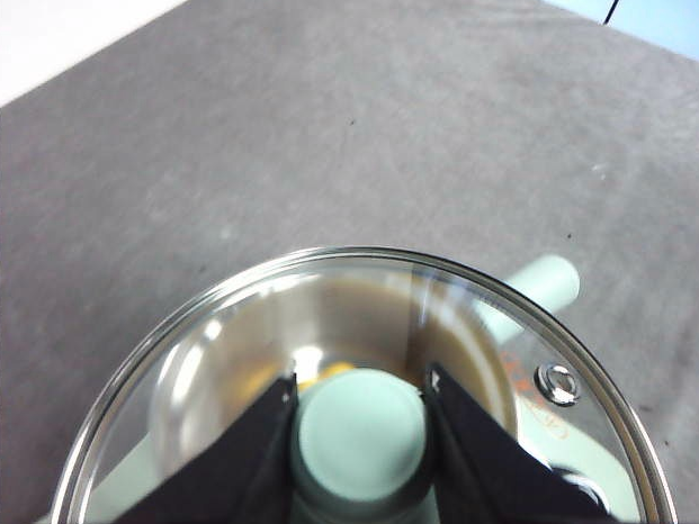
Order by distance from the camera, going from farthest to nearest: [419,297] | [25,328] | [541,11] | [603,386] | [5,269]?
[541,11] > [5,269] > [25,328] > [419,297] > [603,386]

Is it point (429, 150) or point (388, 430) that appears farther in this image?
point (429, 150)

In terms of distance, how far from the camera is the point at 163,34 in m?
0.60

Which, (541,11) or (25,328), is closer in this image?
(25,328)

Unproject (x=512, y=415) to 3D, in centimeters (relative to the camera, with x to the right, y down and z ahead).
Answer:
(4.6, 4.4, 14.4)

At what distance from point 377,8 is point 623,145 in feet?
1.14

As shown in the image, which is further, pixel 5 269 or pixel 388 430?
pixel 5 269

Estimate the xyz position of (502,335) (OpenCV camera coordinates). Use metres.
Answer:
(0.048, 0.023, 0.158)

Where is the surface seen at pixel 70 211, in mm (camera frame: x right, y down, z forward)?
(-239, -43, 447)

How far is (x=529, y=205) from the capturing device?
48.1cm

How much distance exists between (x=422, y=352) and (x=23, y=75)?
54.2 cm

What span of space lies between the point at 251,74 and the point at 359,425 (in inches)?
21.12

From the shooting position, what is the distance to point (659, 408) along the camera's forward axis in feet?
1.22

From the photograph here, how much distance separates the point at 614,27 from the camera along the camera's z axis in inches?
26.35

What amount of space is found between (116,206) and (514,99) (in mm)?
428

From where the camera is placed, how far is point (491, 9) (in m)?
0.68

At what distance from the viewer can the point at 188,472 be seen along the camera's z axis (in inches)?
3.13

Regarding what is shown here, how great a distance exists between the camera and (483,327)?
160 mm

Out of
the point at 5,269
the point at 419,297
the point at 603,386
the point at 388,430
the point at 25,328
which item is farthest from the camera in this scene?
the point at 5,269

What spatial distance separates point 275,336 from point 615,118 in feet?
1.77

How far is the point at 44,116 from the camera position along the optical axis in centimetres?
51.2

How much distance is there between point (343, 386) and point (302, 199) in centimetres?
37.6

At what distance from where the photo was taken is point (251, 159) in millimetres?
495
